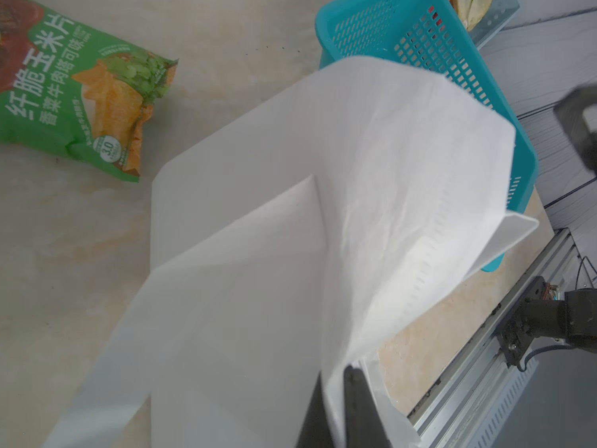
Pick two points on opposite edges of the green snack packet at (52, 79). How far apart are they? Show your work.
Real span ≈ 10.6 cm
Opposite edges: (29, 146), (73, 19)
Span in pixels = sqrt((73 - 29)^2 + (146 - 19)^2) = 134 px
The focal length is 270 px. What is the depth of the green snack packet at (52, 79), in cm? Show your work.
Depth = focal length * real span / span in pixels = 270 * 10.6 / 134 = 21.4 cm
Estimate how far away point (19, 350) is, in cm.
20.3
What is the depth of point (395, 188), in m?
0.068
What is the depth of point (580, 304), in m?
0.414
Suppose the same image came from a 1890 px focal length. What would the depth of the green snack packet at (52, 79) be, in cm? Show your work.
Depth = focal length * real span / span in pixels = 1890 * 10.6 / 134 = 149.5 cm
